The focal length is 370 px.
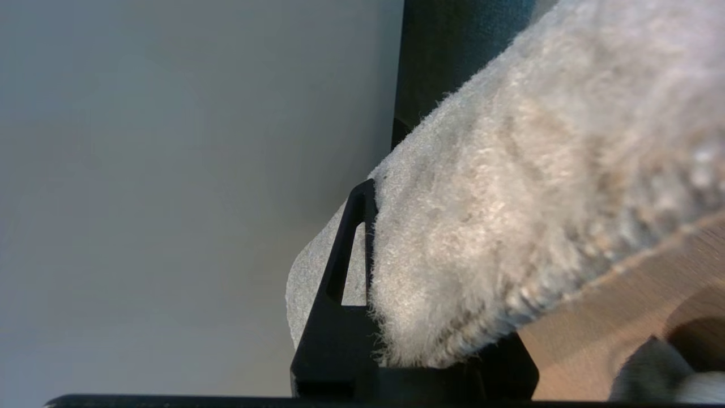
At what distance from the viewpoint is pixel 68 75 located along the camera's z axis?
0.156 metres

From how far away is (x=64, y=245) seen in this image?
7.38 inches

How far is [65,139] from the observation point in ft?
0.549
